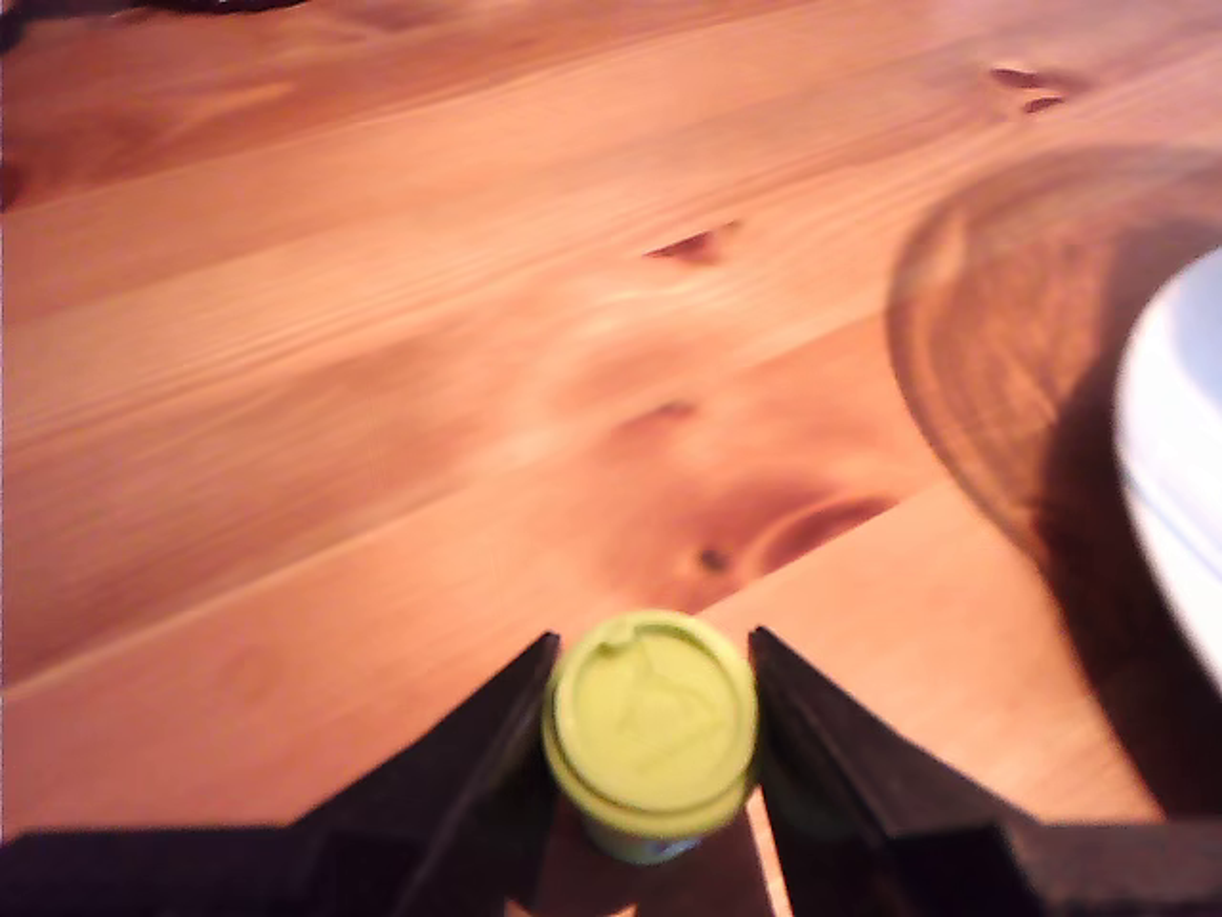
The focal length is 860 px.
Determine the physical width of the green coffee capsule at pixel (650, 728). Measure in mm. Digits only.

29

